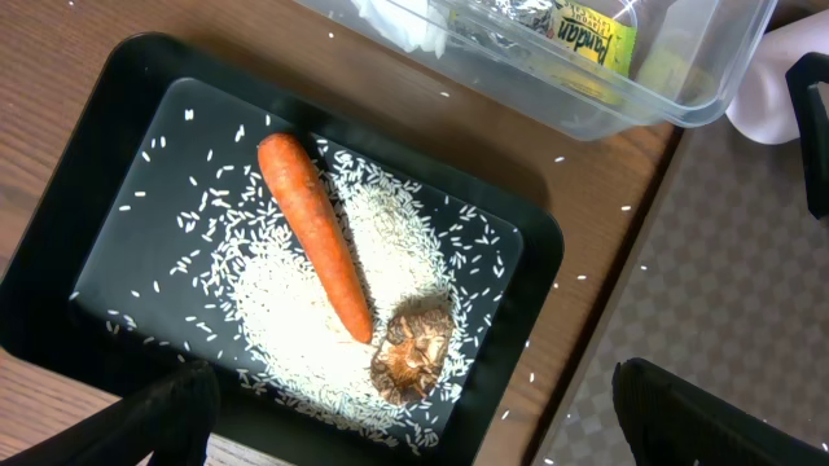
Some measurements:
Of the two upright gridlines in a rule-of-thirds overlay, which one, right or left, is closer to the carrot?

Left

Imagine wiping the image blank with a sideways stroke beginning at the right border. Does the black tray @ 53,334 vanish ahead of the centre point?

No

